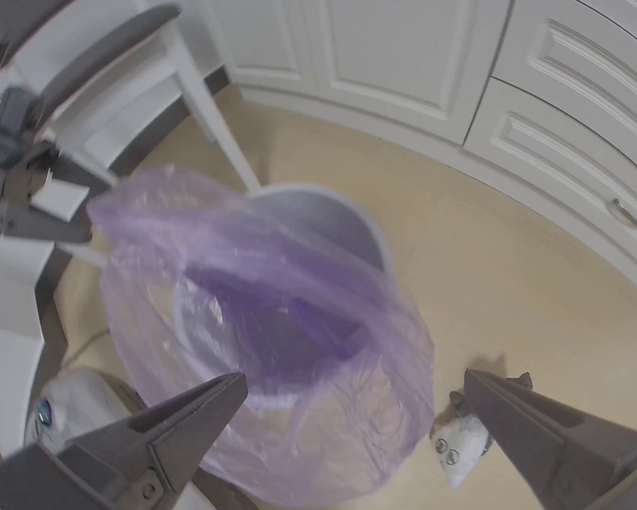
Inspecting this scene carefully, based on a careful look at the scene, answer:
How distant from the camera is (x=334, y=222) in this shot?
10.88 inches

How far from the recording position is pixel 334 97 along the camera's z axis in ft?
1.81

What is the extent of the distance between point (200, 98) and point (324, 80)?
35.5cm

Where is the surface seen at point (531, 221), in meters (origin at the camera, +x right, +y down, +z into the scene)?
(0.510, -0.086, 0.422)

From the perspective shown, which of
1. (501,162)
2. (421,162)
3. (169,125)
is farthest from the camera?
(169,125)

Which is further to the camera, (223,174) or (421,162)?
(223,174)

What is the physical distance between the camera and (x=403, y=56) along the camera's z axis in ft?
1.15

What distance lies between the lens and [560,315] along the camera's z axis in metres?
0.33

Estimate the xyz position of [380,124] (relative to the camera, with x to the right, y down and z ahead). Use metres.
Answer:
(0.155, -0.341, 0.550)

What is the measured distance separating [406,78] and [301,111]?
1.273ft

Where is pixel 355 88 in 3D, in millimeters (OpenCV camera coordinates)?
(78, -403, 492)

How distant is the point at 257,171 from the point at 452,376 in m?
0.66

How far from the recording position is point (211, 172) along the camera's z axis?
0.66 metres

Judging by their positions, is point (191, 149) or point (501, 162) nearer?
point (501, 162)

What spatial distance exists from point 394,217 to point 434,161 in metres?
0.21

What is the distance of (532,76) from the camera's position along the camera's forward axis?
0.724 feet

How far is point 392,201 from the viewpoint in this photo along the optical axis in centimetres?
50.9

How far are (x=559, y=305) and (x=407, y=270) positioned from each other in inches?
14.30

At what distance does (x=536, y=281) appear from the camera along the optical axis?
0.37m

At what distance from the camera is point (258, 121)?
724 millimetres

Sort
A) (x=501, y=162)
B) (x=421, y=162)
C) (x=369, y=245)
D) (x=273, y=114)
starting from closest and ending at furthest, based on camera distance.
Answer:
(x=369, y=245) < (x=501, y=162) < (x=421, y=162) < (x=273, y=114)

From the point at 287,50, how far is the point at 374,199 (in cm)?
45.4

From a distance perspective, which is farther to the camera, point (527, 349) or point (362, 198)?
point (362, 198)
